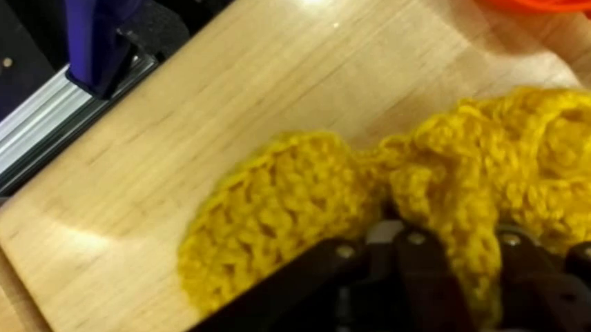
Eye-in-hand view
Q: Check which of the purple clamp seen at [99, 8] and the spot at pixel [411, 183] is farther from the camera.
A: The purple clamp seen at [99, 8].
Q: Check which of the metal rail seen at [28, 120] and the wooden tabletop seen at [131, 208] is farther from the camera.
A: The metal rail.
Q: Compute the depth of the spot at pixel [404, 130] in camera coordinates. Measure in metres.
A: About 0.184 metres.
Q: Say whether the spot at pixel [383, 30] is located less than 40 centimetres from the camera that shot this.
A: Yes.
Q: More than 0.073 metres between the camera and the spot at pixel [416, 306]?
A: Yes.
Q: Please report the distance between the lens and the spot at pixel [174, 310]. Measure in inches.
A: About 8.3 inches.
